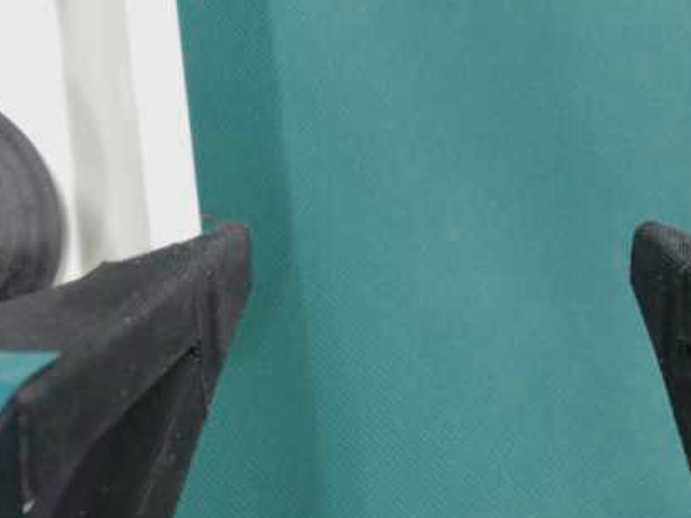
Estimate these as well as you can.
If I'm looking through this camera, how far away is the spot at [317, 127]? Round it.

26 cm.

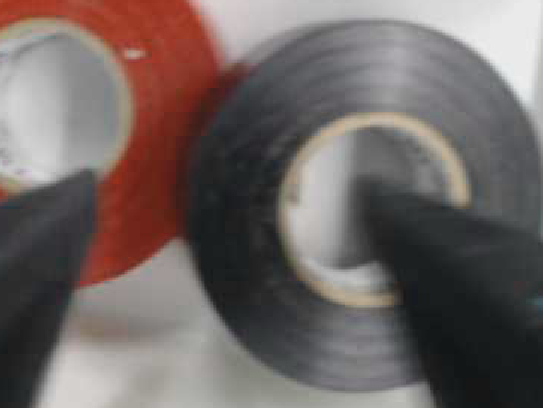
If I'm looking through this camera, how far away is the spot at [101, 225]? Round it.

19 cm.

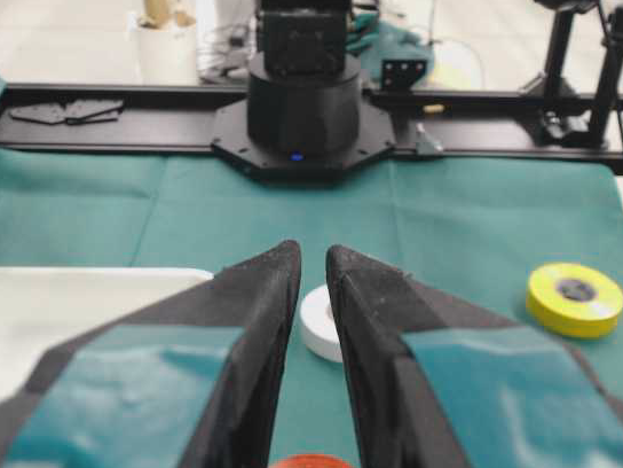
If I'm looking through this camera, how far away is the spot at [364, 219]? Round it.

72 cm.

